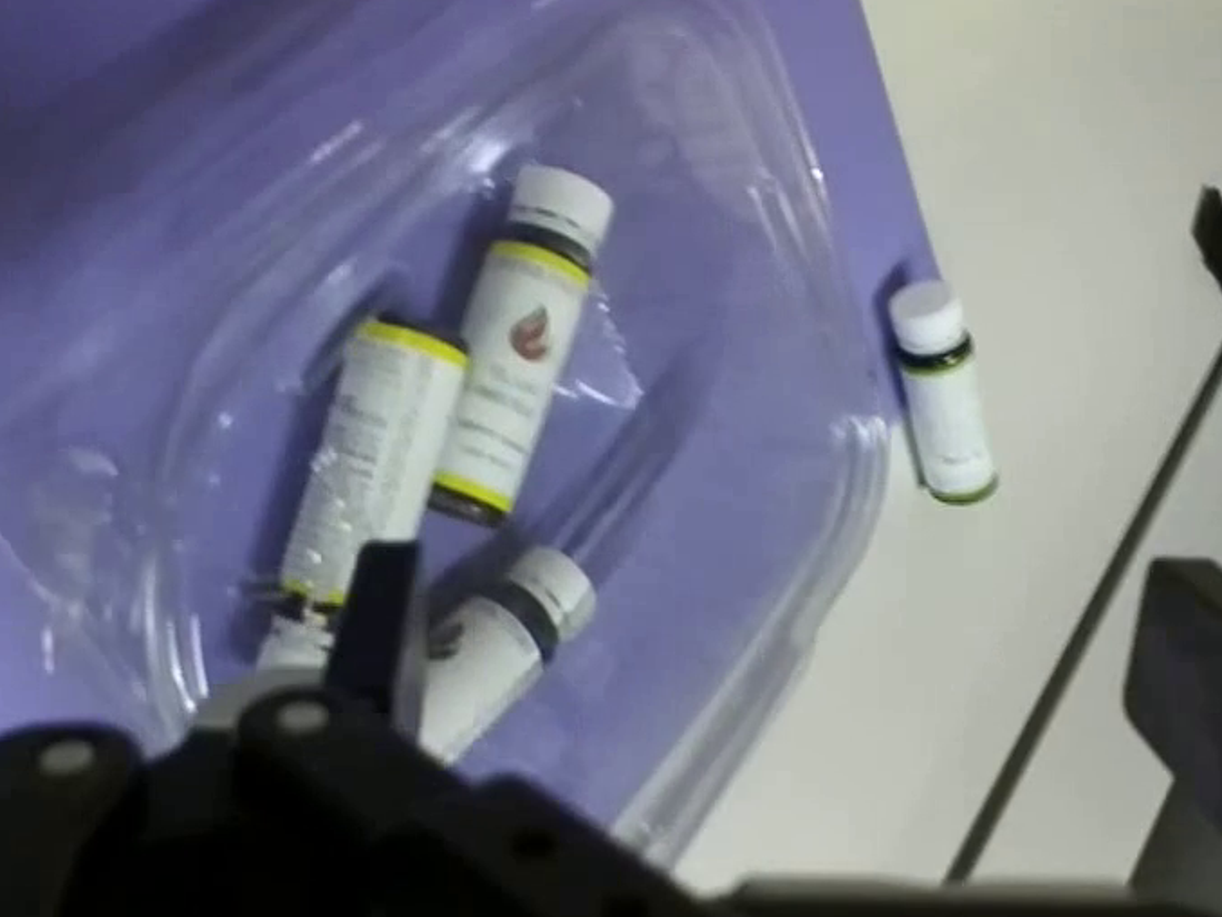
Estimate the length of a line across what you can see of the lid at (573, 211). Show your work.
Physical size ≈ 2.3 cm
Edges: (512, 186), (607, 225)
Size in the image = √((607 - 512)² + (225 - 186)²) = 103 px
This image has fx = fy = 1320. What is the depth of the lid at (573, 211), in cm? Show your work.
Depth = focal length × physical size / size in the image = 1320 × 2.3 / 103 = 29.5 cm
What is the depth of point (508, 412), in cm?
28.7
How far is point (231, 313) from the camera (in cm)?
26.6
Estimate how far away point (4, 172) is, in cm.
23.1
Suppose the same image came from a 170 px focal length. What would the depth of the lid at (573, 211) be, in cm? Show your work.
Depth = focal length × physical size / size in the image = 170 × 2.3 / 103 = 3.8 cm
